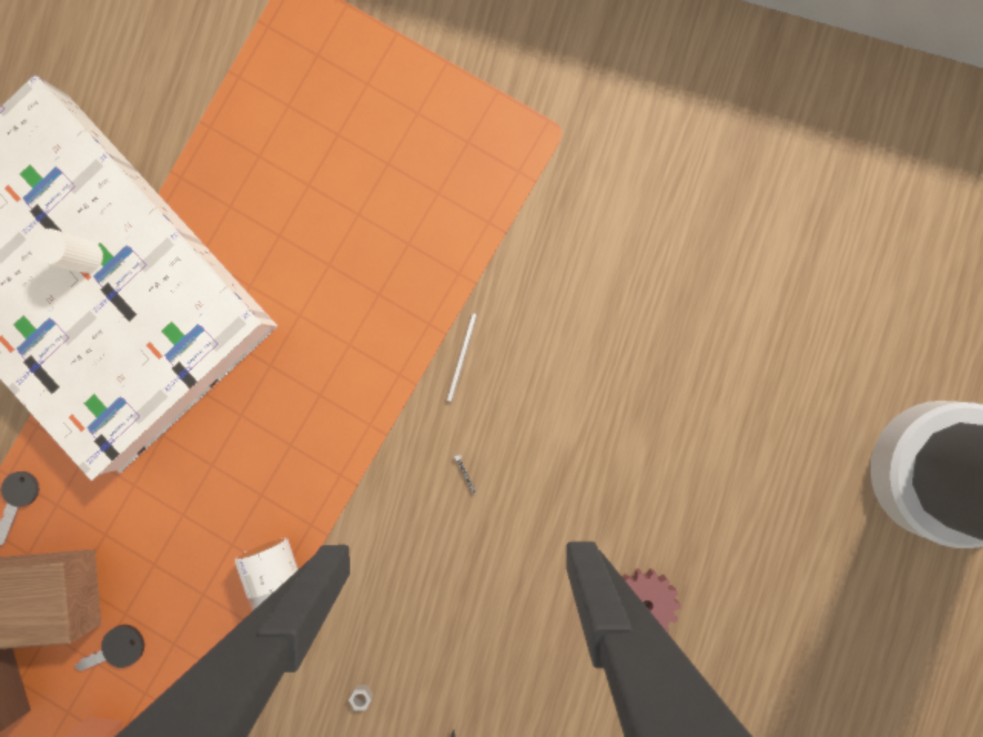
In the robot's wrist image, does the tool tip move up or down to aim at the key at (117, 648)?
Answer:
down
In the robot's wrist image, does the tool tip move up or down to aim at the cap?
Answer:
up
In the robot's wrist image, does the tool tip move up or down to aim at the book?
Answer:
up
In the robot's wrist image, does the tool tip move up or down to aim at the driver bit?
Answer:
up
